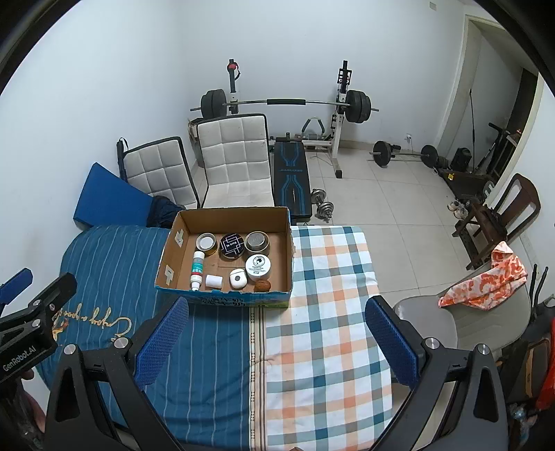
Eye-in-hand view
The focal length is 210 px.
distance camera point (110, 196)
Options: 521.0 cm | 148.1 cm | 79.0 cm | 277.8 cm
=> 79.0 cm
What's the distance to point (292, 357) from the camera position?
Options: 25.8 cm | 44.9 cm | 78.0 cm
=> 44.9 cm
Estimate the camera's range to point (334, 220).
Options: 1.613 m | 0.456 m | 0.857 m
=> 1.613 m
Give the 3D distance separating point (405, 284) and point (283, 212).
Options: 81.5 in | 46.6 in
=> 46.6 in
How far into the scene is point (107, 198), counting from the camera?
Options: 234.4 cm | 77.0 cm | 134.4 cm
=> 77.0 cm
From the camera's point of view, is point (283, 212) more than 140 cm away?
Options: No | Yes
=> No
